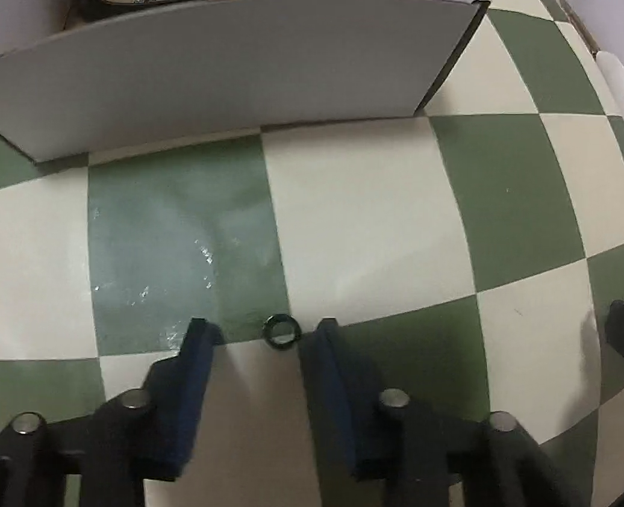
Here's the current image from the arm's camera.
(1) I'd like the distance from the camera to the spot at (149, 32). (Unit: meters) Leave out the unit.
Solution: 0.080
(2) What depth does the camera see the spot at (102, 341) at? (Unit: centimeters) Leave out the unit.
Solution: 12.2
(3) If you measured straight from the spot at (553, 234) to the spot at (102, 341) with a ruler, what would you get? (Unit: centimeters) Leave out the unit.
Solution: 20.5
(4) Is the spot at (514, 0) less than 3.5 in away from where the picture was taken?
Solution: no
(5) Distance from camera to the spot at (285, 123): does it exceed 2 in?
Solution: yes
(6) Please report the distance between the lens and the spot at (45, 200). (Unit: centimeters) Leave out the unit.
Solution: 12.8
